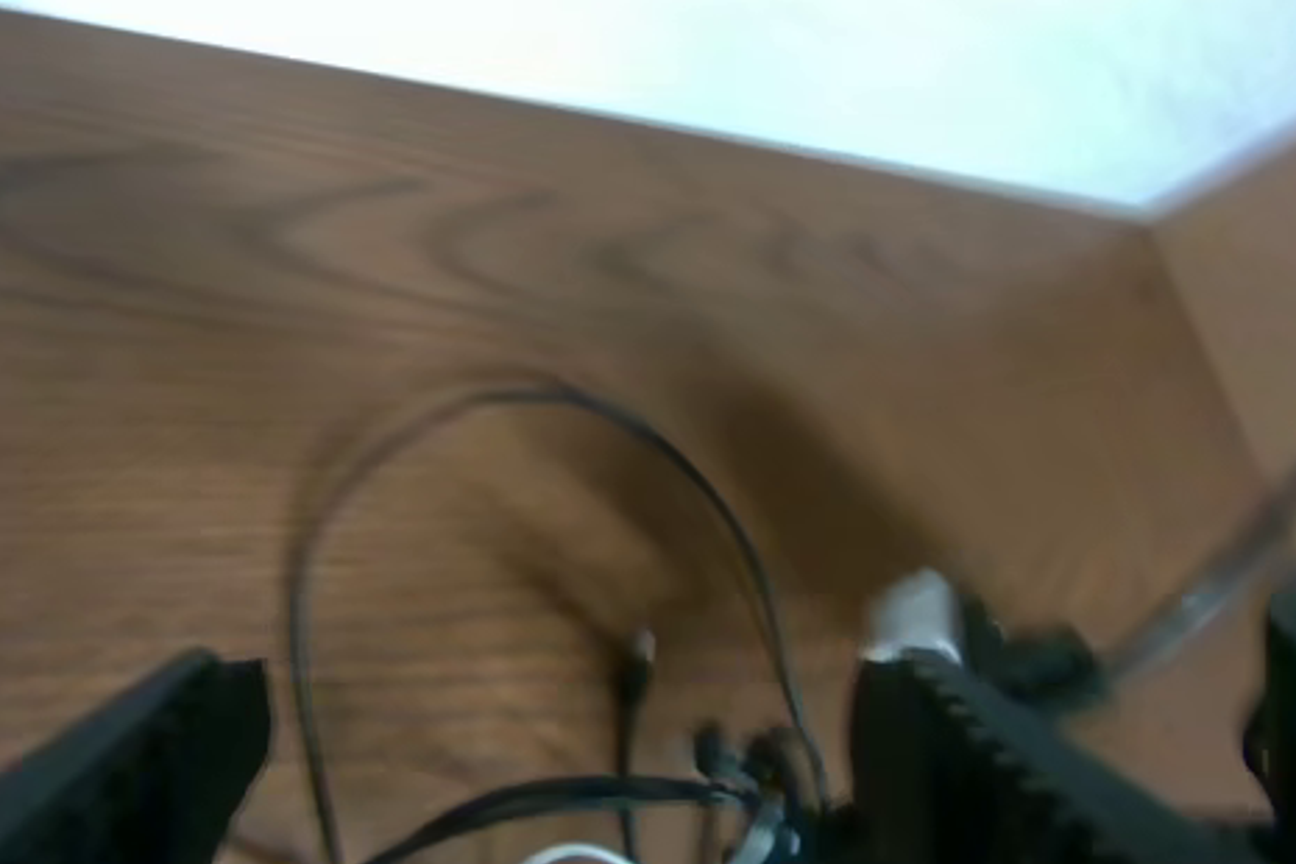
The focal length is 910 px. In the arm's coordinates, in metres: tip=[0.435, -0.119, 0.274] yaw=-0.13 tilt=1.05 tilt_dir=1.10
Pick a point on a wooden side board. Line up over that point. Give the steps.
Wooden side board: at (85, 266)
Spot straight below the gripper: (150, 818)
Gap right in the image ~ -0.069 m
Gap up in the image ~ 0.203 m
Image right, in the arm's axes = (cos(yaw), sin(yaw)) = (cos(-0.13), sin(-0.13)) = (0.992, -0.130)
Image up, in the arm's axes = (-sin(yaw), cos(yaw)) = (0.130, 0.992)
Move = gap right * image right + gap up * image up = -0.069 * (0.992, -0.130) + 0.203 * (0.130, 0.992) = (-0.042, 0.210) m
New position = tip + move = (0.435, -0.119) + (-0.042, 0.210) = (0.393, 0.091) m
Length of the move = sqrt((-0.042)**2 + 0.210**2) = 0.214 m
Already lined up (within 0.02 m)? 0.214 >= 0.02, so no
